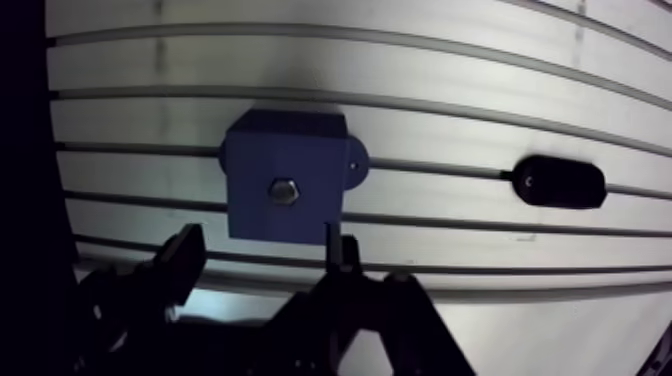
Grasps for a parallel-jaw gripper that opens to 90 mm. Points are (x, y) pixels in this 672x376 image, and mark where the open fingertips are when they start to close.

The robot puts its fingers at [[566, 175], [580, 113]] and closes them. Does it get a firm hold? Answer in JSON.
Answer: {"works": false, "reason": "finger_hits_object"}

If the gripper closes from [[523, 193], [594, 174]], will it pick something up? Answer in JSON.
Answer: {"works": false, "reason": "too_narrow"}

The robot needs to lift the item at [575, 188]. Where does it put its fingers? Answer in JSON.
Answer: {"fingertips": [[546, 222], [574, 141]]}

